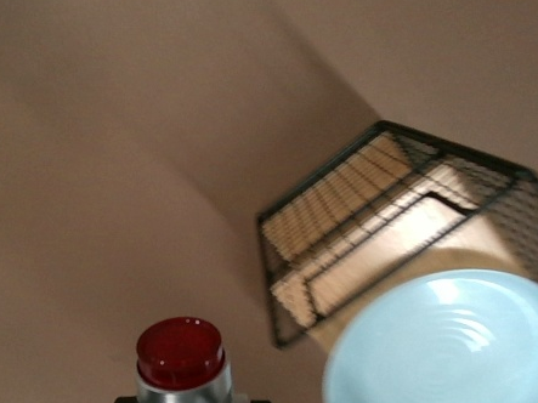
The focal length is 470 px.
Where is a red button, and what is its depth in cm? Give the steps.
Location: (179, 350)
Endpoints: (139, 359), (222, 347)
Span in pixels = sqrt((222 - 139)**2 + (359 - 347)**2) = 84 px
Actual span ~ 2.2 cm
Depth = focal length * actual span / span in pixels = 470 * 2.2 / 84 = 12.3 cm
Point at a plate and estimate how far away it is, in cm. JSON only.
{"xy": [454, 370], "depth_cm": 37.1}
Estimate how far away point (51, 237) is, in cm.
51.1
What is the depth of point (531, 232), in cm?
29.0
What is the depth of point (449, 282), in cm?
34.2
